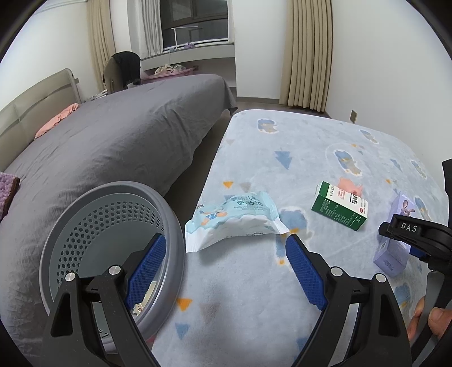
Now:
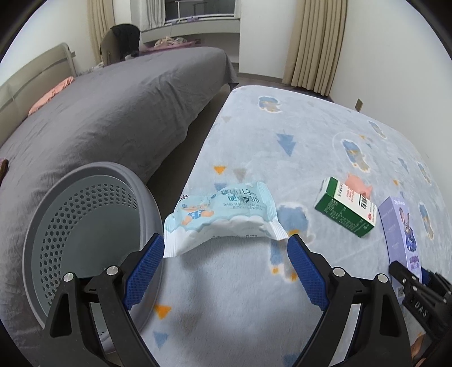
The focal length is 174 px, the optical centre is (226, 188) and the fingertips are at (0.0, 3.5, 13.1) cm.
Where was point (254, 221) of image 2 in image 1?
[259, 218]
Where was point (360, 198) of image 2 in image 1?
[351, 196]
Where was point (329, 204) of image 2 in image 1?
[323, 204]
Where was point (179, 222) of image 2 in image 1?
[198, 224]
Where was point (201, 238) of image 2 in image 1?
[217, 236]
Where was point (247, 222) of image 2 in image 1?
[254, 220]
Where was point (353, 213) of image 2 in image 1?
[345, 208]
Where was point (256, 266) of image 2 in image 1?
[264, 259]
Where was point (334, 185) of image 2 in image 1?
[326, 188]
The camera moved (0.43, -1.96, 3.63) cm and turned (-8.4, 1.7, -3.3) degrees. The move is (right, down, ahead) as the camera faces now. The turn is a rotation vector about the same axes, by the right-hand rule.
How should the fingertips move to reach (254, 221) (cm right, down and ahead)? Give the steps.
Same point in image 1: (259, 218)
Lens distortion: small
Without the rotation = (259, 218) rotated by (8.4, -1.7, 3.3) degrees = (252, 194)
Parallax in y = 194 - 221 = -27 px
Pixels from centre = 194 - 188 = 6 px
Depth = (focal length × move down - pixels from centre × move ahead) / parallax = (174 × (-1.96) - 6 × 3.63) / (-27) = (-341.04 - 21.78) / (-27) = -362.82 / (-27) = 13.4 cm
Right of the camera = (x - centre x) × depth / focal length = (254 - 226) × 13.4 / 174 = 2.2 cm
Down from the camera = (y - centre y) × depth / focal length = (221 - 188) × 13.4 / 174 = 2.5 cm
Offset = (right, down, depth) - fingertips = (2.2, 2.5, 13.4) - (0.0, 3.5, 13.1) = (2.2, -1.0, 0.3) cm
Between the fingers? maybe
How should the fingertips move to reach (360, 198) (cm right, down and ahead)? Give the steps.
Same point in image 1: (351, 196)
Lens distortion: too large to triangulate
Estimated depth ≈ 16.5 cm
Right of the camera ≈ 16.4 cm
Down from the camera ≈ 1.1 cm
Offset = (right, down, depth) - fingertips = (16.4, 1.1, 16.5) - (0.0, 3.5, 13.1) = (16.4, -2.4, 3.4) cm
Between the fingers? no
